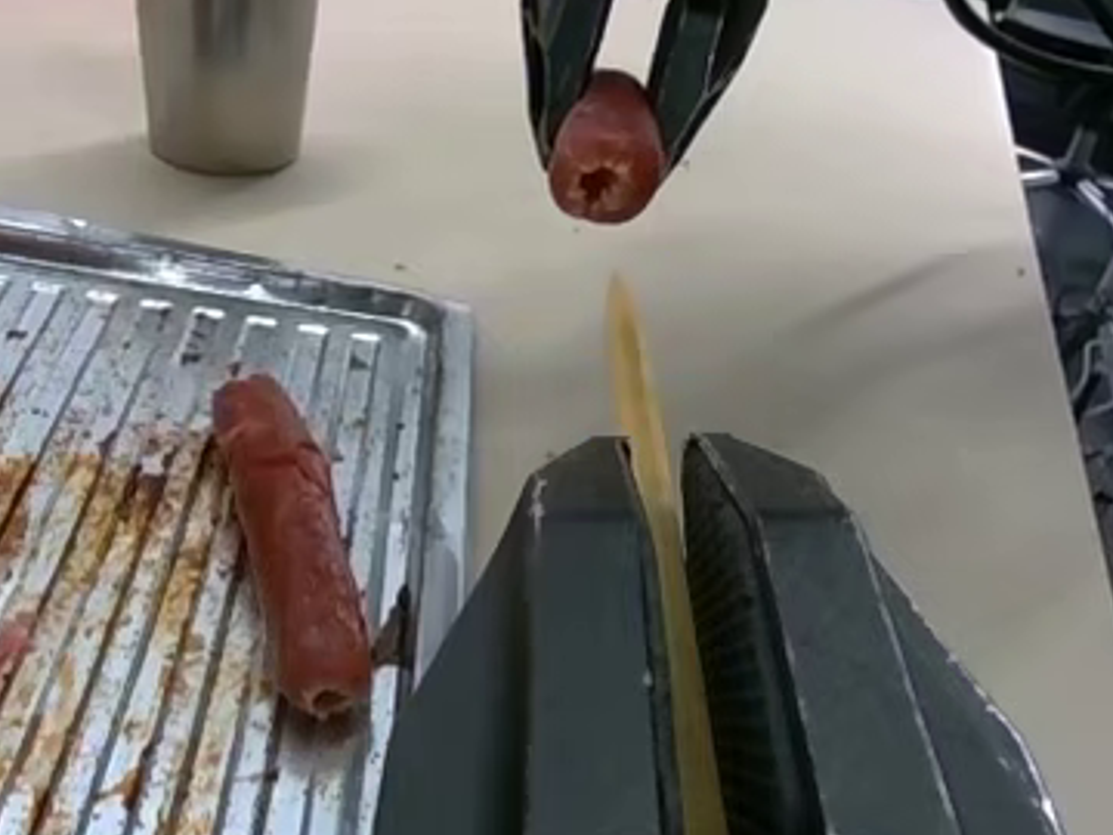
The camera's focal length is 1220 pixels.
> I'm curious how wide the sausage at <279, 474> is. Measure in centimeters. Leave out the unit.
1.7
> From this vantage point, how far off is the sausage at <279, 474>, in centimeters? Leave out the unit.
23.5
